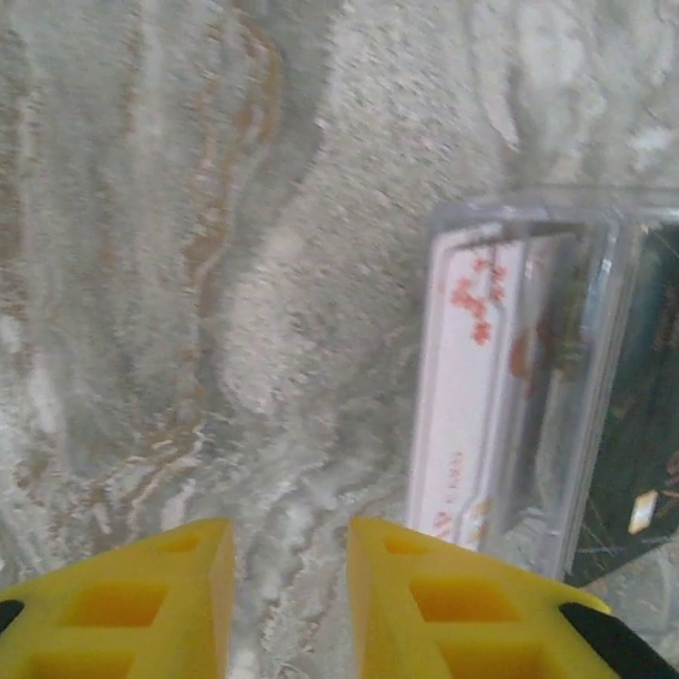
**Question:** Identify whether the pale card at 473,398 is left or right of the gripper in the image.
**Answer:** Right

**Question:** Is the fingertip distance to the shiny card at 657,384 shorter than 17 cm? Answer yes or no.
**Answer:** Yes

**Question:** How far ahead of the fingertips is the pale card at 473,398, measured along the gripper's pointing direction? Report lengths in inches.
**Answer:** ~1.6 in

